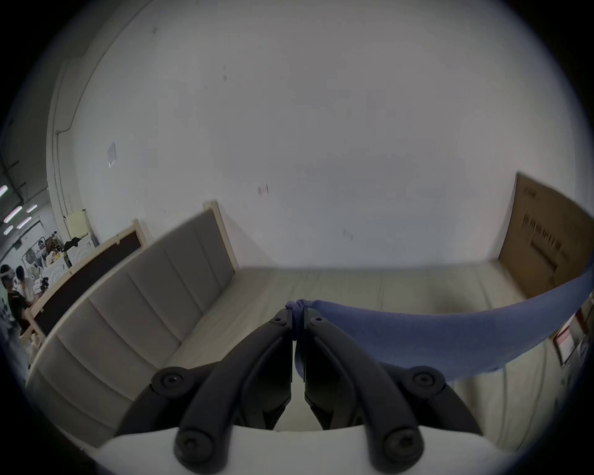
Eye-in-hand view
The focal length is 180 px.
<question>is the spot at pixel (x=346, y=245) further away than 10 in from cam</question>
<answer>Yes</answer>
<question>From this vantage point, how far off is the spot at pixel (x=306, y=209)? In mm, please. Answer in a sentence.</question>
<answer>From where the picture was taken, the spot at pixel (x=306, y=209) is about 711 mm away.</answer>
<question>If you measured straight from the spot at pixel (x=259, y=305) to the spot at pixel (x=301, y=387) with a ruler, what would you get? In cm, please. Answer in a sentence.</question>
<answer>In the real scene, the spot at pixel (x=259, y=305) and the spot at pixel (x=301, y=387) are separated by 36.2 cm, point to point.</answer>
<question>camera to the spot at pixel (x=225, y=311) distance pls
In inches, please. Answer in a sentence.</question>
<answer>The camera is separated from the spot at pixel (x=225, y=311) by 25.1 in.</answer>
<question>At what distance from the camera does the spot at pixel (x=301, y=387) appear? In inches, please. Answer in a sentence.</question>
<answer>The depth of the spot at pixel (x=301, y=387) is 13.8 in.</answer>
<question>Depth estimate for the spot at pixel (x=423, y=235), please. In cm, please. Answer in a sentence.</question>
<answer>The depth of the spot at pixel (x=423, y=235) is 63.1 cm.</answer>
